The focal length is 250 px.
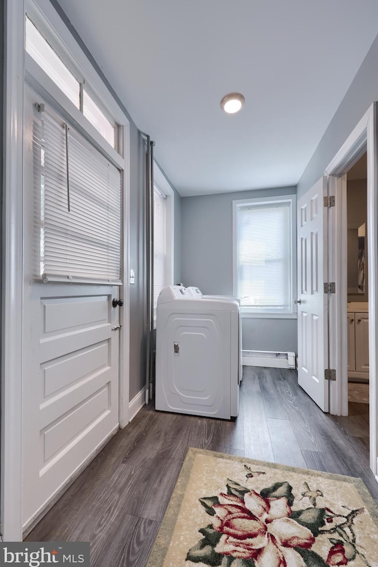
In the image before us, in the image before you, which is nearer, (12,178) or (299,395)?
(12,178)

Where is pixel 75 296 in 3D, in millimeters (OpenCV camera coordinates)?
(-626, 72, 1356)

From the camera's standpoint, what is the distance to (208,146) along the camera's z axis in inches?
96.0

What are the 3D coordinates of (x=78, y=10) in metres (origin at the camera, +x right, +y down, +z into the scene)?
(-0.55, -1.36, 1.24)

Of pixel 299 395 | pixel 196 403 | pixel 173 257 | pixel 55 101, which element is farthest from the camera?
pixel 173 257

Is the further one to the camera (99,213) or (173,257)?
(173,257)

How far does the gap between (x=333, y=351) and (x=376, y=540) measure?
4.20 feet

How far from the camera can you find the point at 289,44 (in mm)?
1403

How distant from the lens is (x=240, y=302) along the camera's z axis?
3380mm

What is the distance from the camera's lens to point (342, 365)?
206cm

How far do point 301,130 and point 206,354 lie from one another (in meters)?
2.11

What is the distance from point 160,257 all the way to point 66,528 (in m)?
2.46

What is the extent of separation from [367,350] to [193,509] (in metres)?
2.59

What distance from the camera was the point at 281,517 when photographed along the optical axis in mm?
1087

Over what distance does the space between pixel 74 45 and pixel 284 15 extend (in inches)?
42.9

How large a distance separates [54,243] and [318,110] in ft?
7.12

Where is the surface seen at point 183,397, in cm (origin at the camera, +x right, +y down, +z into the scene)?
(-5, 95, 205)

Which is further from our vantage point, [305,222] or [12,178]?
[305,222]

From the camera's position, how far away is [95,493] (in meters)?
1.22

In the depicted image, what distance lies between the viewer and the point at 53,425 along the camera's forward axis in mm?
1176

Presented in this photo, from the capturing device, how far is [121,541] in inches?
38.6

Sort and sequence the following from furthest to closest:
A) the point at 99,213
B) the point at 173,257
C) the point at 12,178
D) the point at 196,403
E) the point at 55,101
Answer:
the point at 173,257
the point at 196,403
the point at 99,213
the point at 55,101
the point at 12,178

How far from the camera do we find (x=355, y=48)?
56.6 inches
